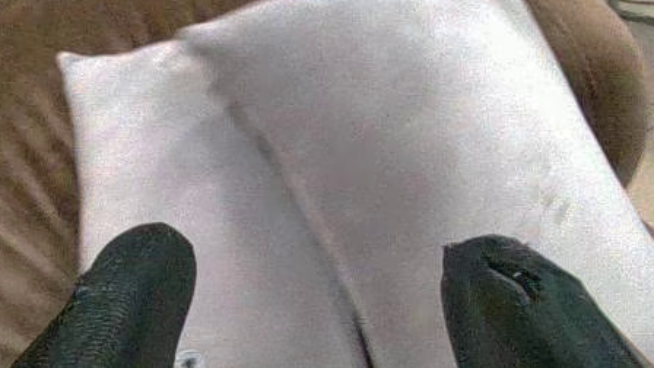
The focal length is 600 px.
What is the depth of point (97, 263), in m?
0.085
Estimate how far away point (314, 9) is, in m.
0.485
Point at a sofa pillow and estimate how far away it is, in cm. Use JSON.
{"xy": [399, 85], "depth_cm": 47.2}
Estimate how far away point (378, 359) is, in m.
0.476
